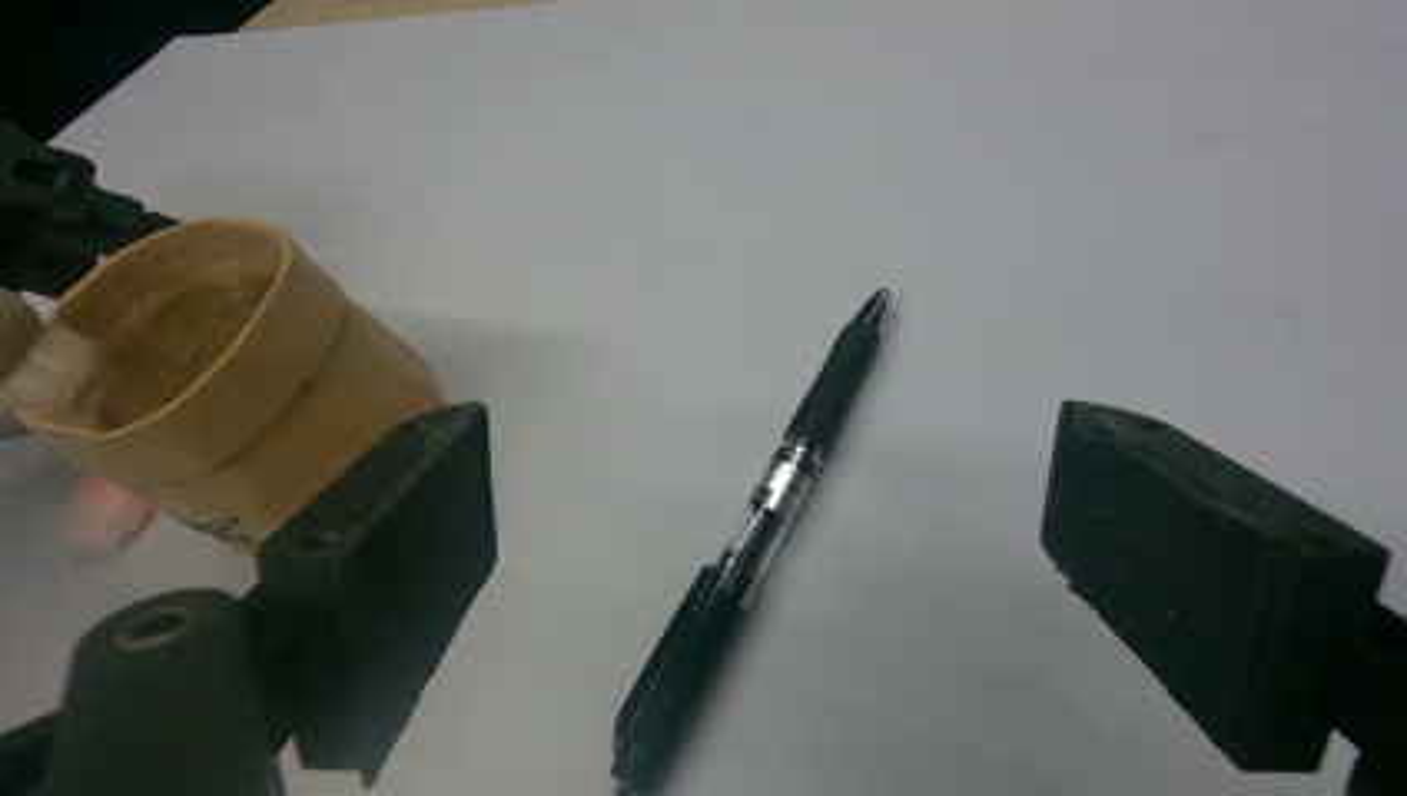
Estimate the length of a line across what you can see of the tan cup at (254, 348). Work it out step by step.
Physical size ≈ 6.2 cm
Edge pixels: (128, 486), (323, 273)
Size in pixels = √((323 − 128)² + (486 − 273)²) = 289 px
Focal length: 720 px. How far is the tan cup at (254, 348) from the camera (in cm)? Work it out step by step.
Distance from the camera = focal length × physical size ÷ size in pixels = 720 × 6.2 ÷ 289 = 15.4 cm
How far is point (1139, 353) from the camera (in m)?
0.17
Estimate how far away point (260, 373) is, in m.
0.15
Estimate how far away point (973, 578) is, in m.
0.15
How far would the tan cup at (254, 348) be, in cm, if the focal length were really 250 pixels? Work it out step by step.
Distance from the camera = focal length × physical size ÷ size in pixels = 250 × 6.2 ÷ 289 = 5.4 cm
